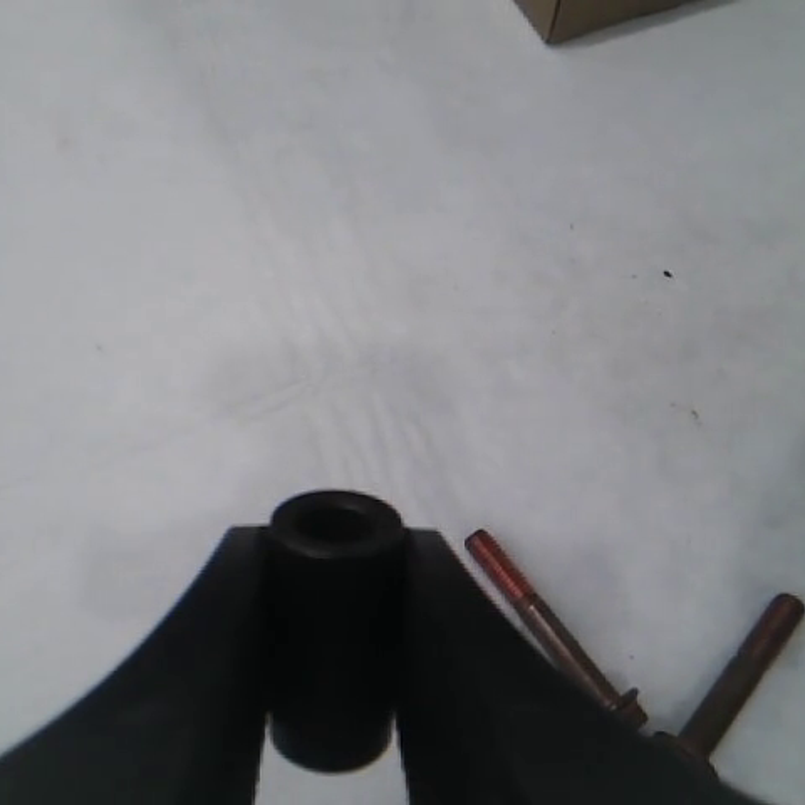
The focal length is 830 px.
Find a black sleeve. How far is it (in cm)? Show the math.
Location: (332, 654)
Edge pixels: (330, 772), (341, 491)
Span in the image = √((341 − 330)² + (772 − 491)²) = 281 px
Actual span ≈ 3.8 cm
Distance from the camera = focal length × actual span / span in the image = 830 × 3.8 / 281 = 11.2 cm
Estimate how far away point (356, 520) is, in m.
0.113
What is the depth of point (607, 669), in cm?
26.4
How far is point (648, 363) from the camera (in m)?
0.315
